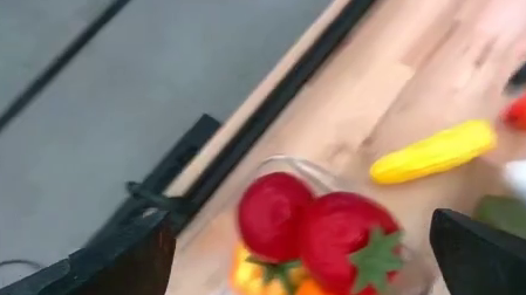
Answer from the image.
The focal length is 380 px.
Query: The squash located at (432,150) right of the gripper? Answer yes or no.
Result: Yes.
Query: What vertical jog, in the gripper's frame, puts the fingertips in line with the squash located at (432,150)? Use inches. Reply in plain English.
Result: Shift 2.2 inches down.
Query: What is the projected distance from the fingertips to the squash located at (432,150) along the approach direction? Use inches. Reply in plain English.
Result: Estimated 9.7 inches.
